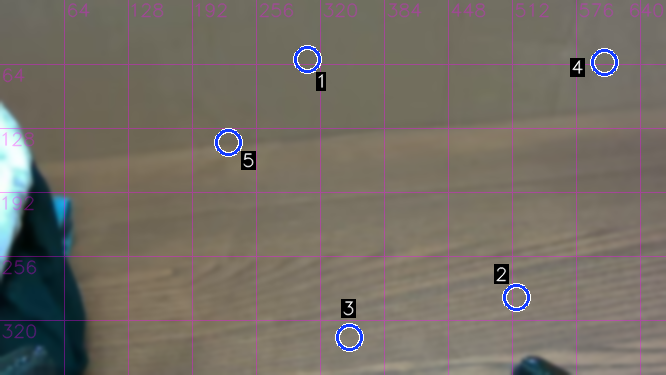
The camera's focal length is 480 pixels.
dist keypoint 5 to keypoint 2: 39.5 centimeters
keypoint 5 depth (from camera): 61.2 centimeters
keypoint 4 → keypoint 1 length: 37.4 centimeters
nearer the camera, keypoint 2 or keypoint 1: Keypoint 2
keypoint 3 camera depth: 32.1 centimeters
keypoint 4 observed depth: 63.9 centimeters
